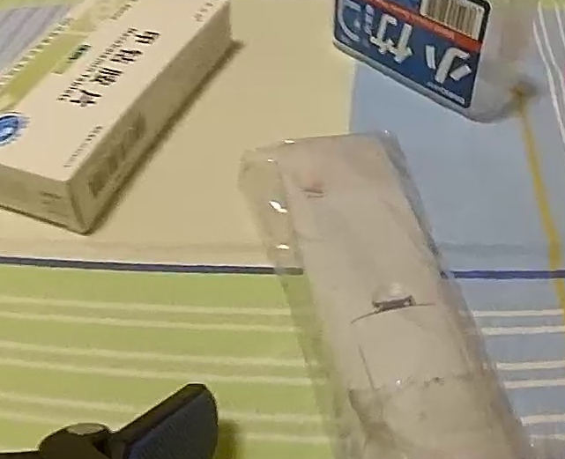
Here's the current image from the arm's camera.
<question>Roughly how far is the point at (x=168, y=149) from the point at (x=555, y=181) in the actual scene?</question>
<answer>Approx. 14.2cm</answer>
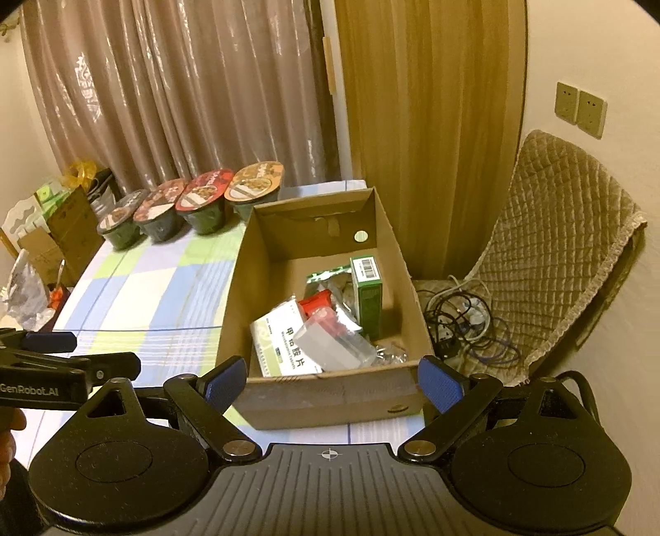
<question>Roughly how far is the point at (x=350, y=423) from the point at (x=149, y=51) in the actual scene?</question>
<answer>Approx. 171.6cm</answer>
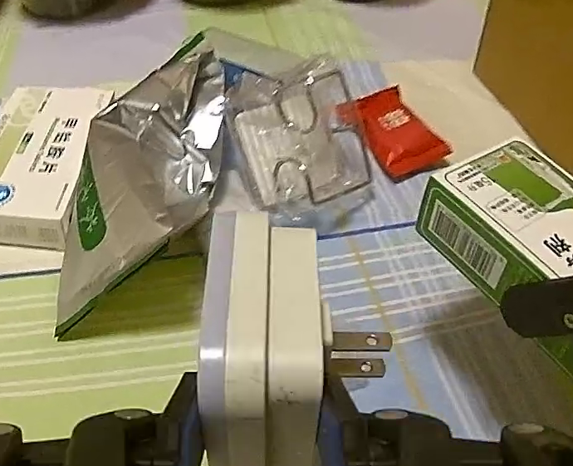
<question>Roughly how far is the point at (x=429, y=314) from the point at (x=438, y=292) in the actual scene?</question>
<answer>Approx. 1.7cm</answer>
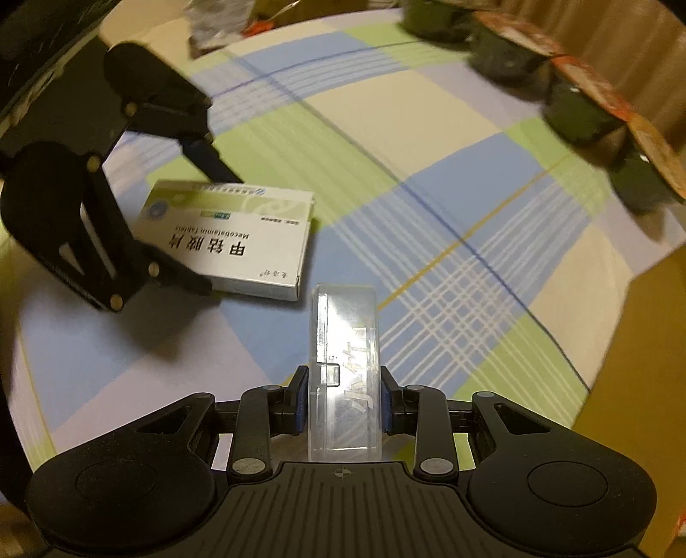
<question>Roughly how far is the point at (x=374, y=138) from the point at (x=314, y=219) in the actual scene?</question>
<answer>Approx. 10.8cm</answer>
